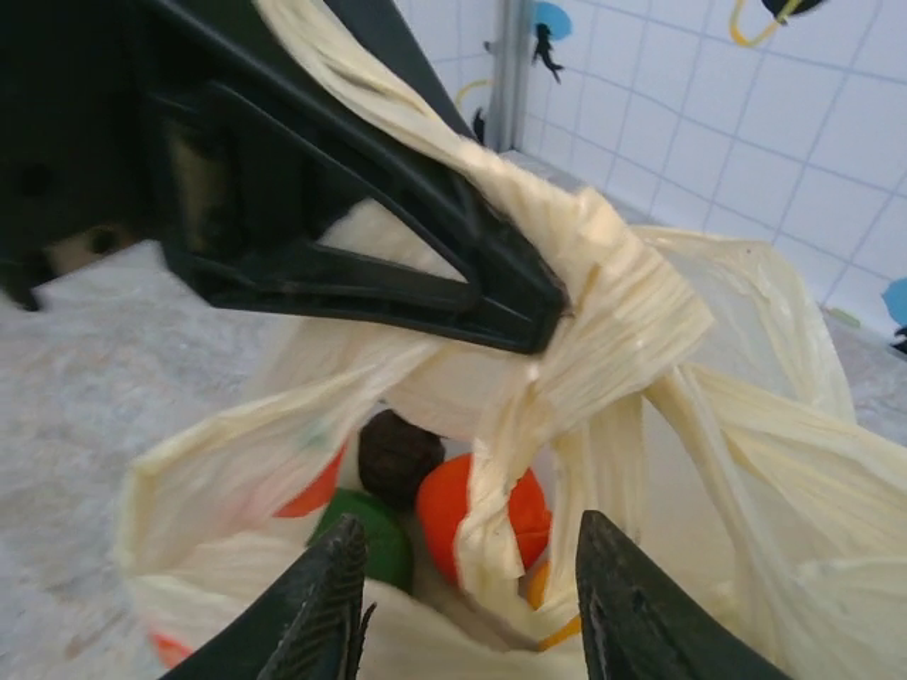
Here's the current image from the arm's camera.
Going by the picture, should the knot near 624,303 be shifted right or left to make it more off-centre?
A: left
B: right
B
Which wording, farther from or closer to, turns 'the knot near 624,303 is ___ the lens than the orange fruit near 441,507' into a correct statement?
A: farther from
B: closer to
B
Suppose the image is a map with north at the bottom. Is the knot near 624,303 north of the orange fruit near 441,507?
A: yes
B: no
B
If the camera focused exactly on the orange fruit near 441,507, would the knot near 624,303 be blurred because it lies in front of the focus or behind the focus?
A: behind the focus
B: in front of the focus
B
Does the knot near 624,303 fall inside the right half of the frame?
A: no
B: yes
B
